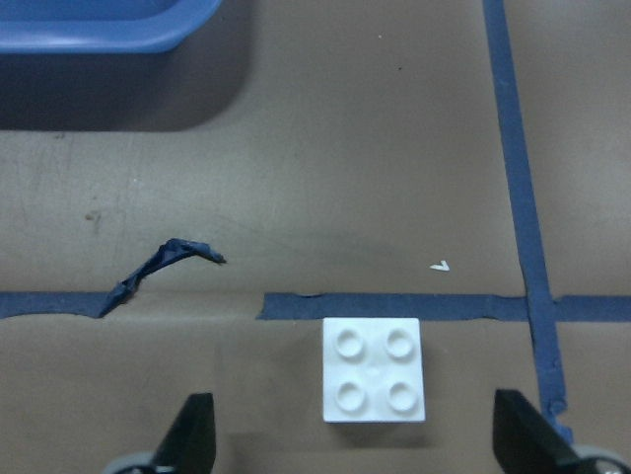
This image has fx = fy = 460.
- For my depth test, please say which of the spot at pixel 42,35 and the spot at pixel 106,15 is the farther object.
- Looks like the spot at pixel 106,15.
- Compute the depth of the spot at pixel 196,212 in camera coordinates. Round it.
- 18 cm from the camera.
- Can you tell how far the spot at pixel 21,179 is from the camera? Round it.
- 18 cm.
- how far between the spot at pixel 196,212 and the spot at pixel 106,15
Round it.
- Best guess: 10 cm.
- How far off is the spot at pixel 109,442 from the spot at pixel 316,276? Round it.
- Around 9 cm.
